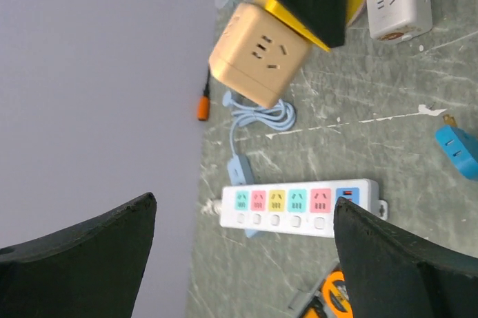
The side of the image the small blue adapter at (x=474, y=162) must move toward to reach the beige plug is the left.
Sliding the small blue adapter over to the beige plug would move it in the image in this vertical direction: up.
